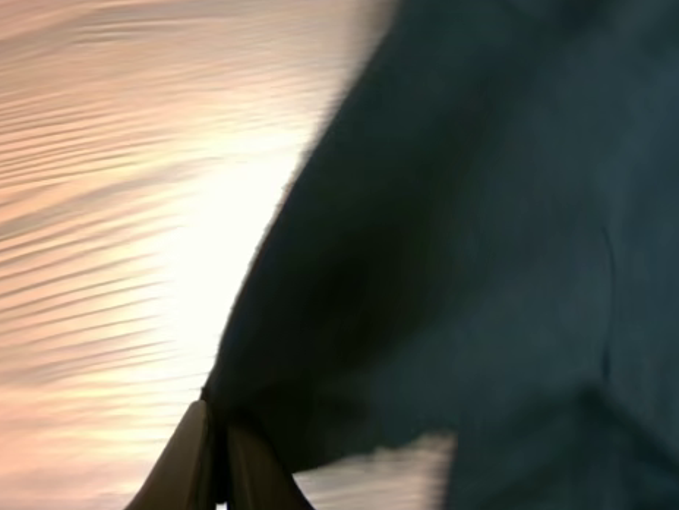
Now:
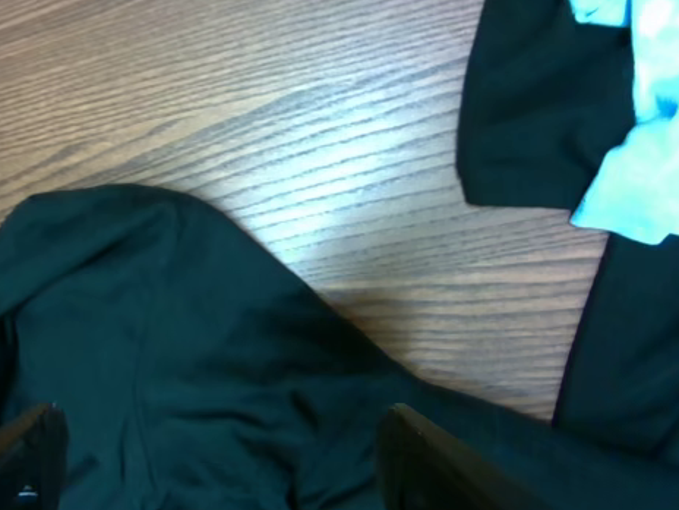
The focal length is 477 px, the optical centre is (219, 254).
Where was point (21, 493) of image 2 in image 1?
on the gripper
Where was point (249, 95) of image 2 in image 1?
[128, 162]
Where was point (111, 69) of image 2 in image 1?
out of view
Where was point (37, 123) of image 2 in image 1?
out of view
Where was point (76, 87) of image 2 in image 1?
out of view
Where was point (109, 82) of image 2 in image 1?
out of view
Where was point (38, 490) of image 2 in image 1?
on the gripper
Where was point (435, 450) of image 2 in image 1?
on the gripper
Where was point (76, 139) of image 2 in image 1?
out of view
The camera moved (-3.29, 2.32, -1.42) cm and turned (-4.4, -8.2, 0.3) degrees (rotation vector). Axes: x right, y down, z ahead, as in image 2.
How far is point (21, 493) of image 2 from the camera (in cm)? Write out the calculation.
Same point in image 1: it moves with the camera, so can't triangulate
Estimated depth ≈ 7.7 cm
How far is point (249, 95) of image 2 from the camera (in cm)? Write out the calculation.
Same point in image 1: (128, 162)
Lens distortion: small
With the camera's turn undone = (128, 162) rotated by (4.4, 8.2, -0.3) degrees = (196, 126)
Parallax in x = 196 - 249 = -53 px
Pixels from centre = 196 - 219 = -23 px
Depth = (focal length × move right - pixels from centre × move ahead) / parallax = (477 × (-3.29) - (-23) × (-1.42)) / (-53) = (-1569.33 - 32.66) / (-53) = -1601.99 / (-53) = 30.2 cm
